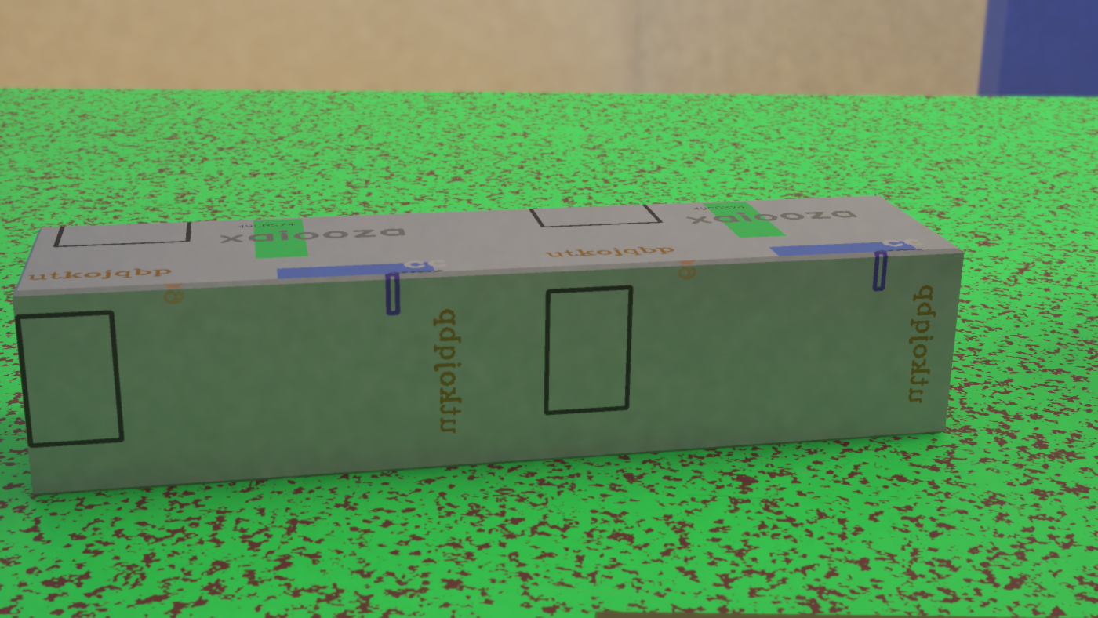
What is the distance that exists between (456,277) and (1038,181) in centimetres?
29.4

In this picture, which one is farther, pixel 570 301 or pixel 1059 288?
pixel 1059 288

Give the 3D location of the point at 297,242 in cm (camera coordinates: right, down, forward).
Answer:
(-4.9, -1.3, 29.9)

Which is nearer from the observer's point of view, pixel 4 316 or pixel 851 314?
pixel 851 314

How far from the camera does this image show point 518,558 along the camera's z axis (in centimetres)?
26.3

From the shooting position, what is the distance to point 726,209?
1.074 feet

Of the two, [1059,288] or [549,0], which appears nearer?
[1059,288]

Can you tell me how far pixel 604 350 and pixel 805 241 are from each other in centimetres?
4.6

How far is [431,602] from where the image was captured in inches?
9.79

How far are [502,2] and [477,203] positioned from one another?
3.863 meters

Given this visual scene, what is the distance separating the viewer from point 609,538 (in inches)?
10.64

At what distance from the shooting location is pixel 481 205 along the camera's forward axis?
0.475 metres

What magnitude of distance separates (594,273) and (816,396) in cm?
5.3

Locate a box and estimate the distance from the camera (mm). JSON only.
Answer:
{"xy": [476, 338], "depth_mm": 288}

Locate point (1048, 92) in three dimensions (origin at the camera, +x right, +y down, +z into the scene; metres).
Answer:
(0.757, -0.327, 2.350)

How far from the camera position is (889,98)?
25.31 inches

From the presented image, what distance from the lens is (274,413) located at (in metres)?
0.285

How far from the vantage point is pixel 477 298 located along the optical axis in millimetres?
286
